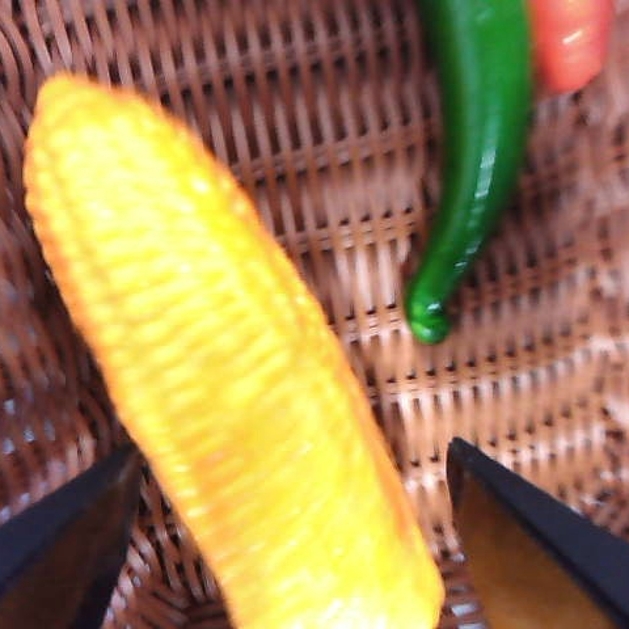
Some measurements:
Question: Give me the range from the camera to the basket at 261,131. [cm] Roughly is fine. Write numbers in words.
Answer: Fifteen centimetres

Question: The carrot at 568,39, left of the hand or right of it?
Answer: Right

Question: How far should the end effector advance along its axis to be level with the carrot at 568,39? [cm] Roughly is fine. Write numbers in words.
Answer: Four centimetres

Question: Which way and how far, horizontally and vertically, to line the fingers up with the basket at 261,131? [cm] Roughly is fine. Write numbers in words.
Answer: Left: one centimetre; up: six centimetres

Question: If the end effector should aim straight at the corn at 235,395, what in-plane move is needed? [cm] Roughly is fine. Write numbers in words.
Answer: Left: one centimetre; up: two centimetres

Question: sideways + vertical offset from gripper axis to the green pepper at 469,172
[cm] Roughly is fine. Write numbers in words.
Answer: Right: four centimetres; up: five centimetres

